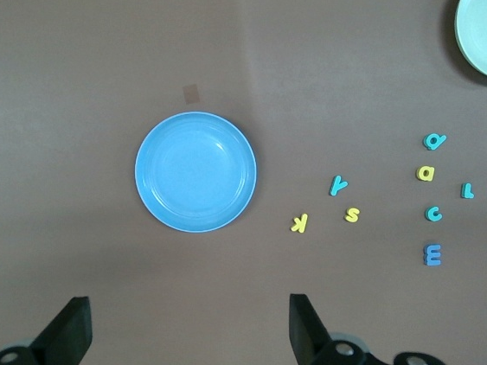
how wide would u say the blue plate seen at <195, 164> is
[metres] -> 0.198
I want to know how far the blue plate seen at <195, 164> is from the camera. [metres] -> 0.564
